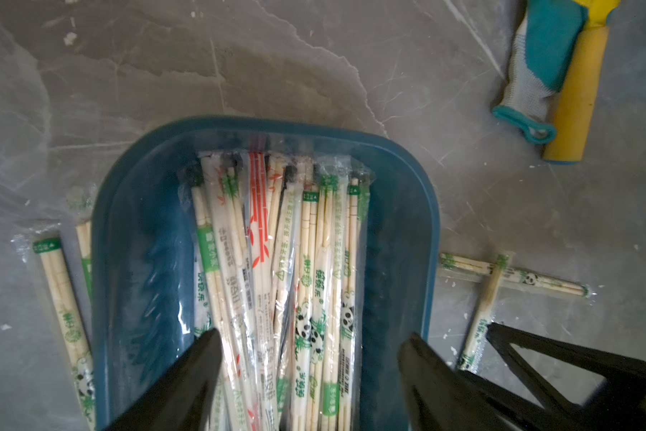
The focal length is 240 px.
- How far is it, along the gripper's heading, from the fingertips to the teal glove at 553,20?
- 17.8 cm.
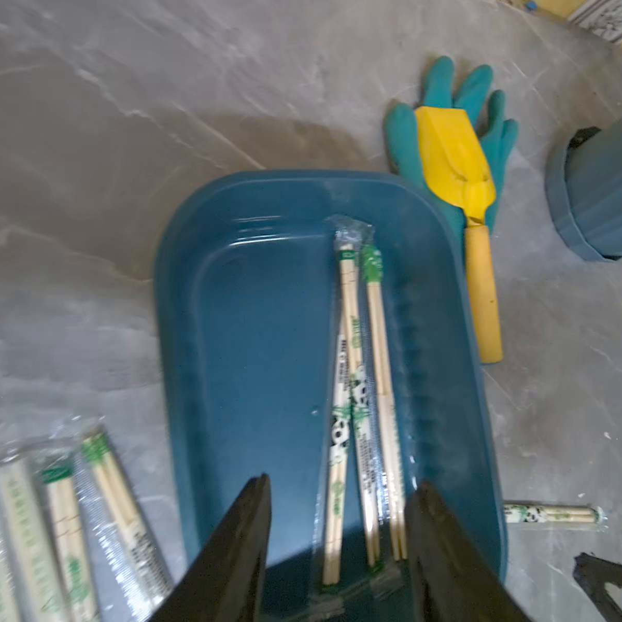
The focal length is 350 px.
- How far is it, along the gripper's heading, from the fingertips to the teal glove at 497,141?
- 25.9 cm.
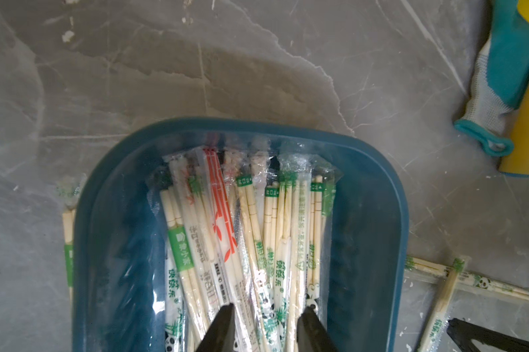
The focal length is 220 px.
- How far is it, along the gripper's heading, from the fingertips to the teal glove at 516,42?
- 16.6 cm.
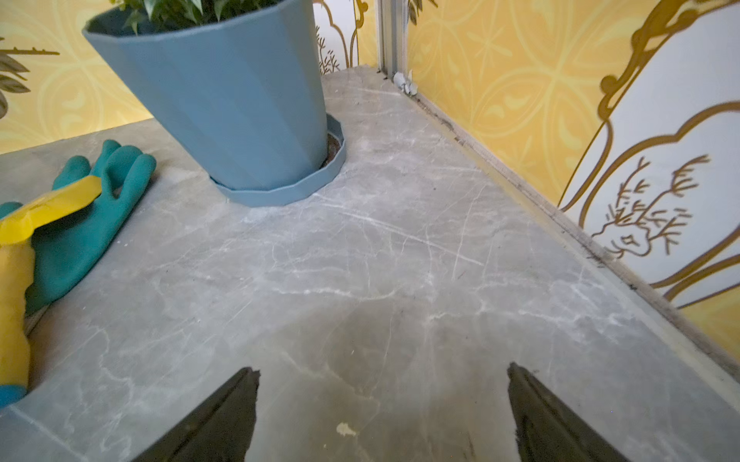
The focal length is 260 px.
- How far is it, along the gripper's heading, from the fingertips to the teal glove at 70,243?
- 11.5 cm.
